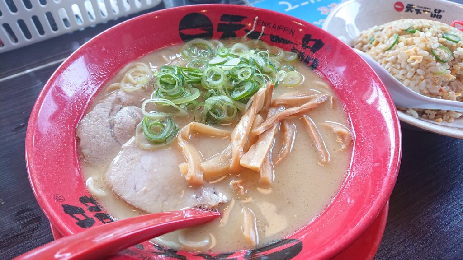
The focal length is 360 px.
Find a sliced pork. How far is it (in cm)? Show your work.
Pixel: (156, 181)
Opposite edges: (110, 164), (224, 202)
Size in the image = sqrt((224 - 110)^2 + (202 - 164)^2) = 120 px
True size: about 7.0 cm
Depth = focal length * true size / size in the image = 360 * 7.0 / 120 = 21.0 cm
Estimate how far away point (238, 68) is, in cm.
25.5
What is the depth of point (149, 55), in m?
0.29
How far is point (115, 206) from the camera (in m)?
0.20
